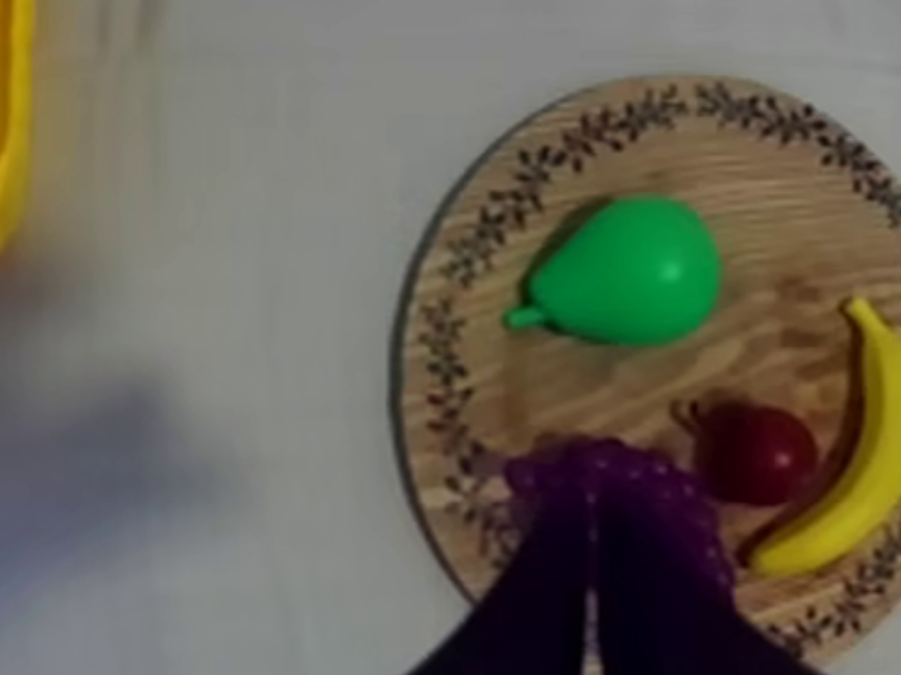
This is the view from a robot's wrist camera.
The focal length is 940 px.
The breadth of the pear is about 8.7 cm.
Looking through the camera, the pear is about 41.8 cm away.
